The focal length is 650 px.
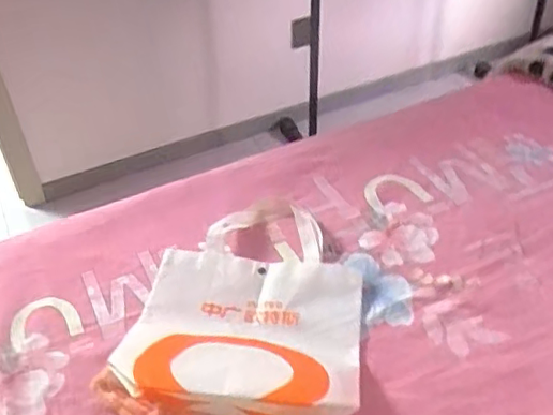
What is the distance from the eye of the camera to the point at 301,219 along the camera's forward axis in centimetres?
106.7

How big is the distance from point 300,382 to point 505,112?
756mm

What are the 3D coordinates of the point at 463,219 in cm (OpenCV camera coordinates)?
(32.1, 2.2, 114.7)

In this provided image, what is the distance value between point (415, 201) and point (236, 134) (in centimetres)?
107.6

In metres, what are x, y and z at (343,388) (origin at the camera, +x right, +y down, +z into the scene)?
(0.079, 0.216, 0.768)

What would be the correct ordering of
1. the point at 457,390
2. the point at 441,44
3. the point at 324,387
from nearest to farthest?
the point at 324,387, the point at 457,390, the point at 441,44

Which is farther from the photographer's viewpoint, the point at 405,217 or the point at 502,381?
the point at 405,217

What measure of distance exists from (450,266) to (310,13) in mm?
993

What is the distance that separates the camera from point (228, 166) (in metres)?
1.189

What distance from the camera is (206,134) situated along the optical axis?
2.076 meters

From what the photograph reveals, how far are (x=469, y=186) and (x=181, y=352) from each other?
646 millimetres

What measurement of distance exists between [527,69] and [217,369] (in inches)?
36.73

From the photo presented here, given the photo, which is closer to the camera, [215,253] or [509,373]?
[509,373]

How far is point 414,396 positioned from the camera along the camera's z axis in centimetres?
85.6

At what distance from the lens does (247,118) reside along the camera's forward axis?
2.076 m

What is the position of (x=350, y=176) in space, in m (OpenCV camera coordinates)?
(0.129, -0.053, 1.157)

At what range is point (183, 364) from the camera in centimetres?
76.6

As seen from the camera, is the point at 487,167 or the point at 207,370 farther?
the point at 487,167

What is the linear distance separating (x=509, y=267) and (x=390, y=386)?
0.336 metres

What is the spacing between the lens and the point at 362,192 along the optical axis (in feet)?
3.732

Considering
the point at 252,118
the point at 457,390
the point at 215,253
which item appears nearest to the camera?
the point at 457,390

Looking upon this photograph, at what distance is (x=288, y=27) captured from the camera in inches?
73.78

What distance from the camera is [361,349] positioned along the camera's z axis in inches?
35.83
